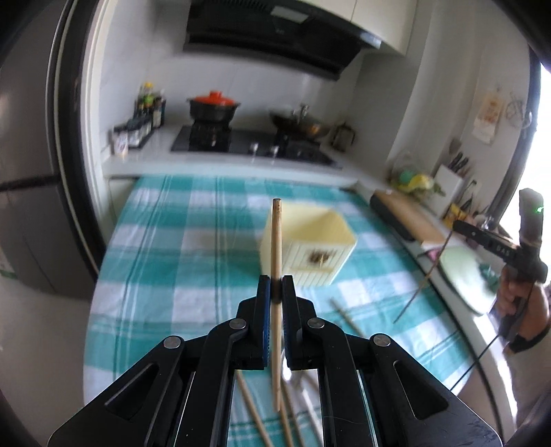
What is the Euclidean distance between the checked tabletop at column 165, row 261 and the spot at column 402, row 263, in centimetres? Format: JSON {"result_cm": 65.2}
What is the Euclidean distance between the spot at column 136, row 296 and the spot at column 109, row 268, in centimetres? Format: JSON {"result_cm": 9.8}
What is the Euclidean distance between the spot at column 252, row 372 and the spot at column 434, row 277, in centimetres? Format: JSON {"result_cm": 58.1}
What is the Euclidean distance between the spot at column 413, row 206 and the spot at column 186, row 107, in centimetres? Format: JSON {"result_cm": 124.1}
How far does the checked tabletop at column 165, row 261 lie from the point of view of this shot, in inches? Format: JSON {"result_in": 15.5}
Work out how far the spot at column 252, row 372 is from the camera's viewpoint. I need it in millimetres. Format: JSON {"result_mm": 272}
